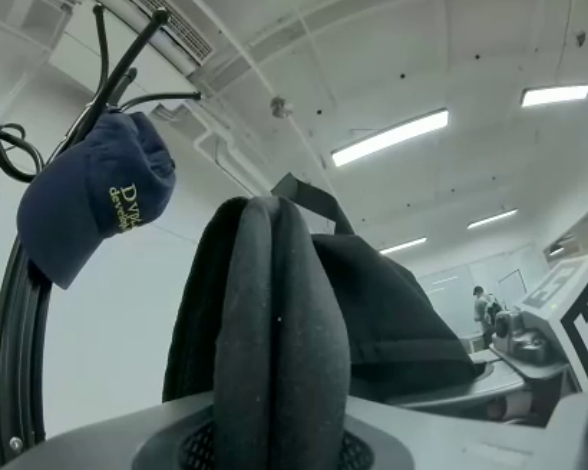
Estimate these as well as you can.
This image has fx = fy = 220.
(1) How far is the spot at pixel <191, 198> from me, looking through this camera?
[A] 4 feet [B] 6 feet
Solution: B
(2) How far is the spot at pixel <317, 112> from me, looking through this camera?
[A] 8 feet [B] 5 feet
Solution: A
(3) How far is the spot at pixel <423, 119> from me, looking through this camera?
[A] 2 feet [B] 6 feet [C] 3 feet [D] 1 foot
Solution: B
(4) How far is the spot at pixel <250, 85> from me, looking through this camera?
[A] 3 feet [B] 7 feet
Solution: B
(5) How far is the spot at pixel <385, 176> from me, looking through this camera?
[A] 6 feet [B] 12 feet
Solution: B
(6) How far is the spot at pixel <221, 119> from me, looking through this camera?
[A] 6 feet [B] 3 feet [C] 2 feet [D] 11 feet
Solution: A
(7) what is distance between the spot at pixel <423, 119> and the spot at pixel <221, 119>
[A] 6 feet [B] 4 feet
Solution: A
